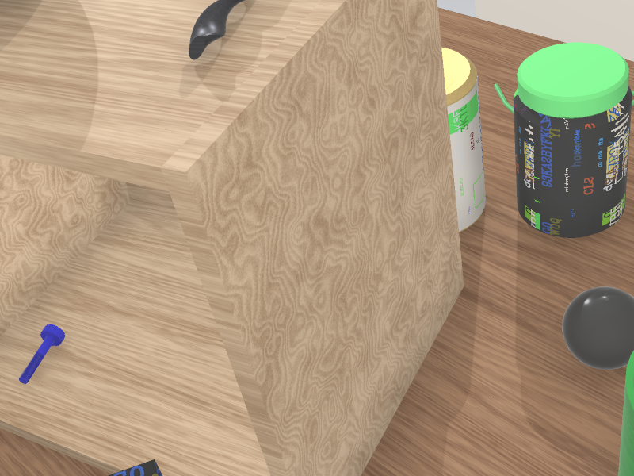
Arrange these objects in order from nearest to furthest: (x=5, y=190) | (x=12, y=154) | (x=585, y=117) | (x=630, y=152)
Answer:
(x=12, y=154) < (x=585, y=117) < (x=5, y=190) < (x=630, y=152)

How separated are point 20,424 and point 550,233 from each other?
1.150 ft

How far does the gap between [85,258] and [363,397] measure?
271mm

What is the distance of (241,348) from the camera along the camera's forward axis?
0.35 metres

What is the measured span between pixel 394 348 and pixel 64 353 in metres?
0.22

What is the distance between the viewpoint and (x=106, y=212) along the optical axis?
0.67 m

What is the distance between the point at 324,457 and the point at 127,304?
0.22 metres

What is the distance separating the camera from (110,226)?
66.7 cm

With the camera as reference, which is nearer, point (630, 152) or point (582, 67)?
point (582, 67)

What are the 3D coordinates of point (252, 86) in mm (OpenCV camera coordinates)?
(-23, -55, 325)

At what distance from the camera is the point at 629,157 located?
63.9 centimetres

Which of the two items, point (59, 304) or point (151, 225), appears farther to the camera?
point (151, 225)

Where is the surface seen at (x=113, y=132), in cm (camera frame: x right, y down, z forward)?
(-7.2, -3.7, 31.9)

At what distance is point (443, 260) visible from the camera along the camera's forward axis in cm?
52.9

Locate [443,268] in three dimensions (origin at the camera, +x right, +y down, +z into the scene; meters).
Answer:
(0.074, 0.018, 0.531)

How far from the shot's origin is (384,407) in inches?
19.37

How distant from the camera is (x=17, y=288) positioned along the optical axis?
0.60 meters

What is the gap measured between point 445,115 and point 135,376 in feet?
0.80

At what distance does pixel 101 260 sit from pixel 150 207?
61 mm

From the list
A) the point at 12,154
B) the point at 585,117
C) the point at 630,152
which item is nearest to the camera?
the point at 12,154

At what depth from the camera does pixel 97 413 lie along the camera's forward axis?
1.746 ft

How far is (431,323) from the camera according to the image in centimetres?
53.2
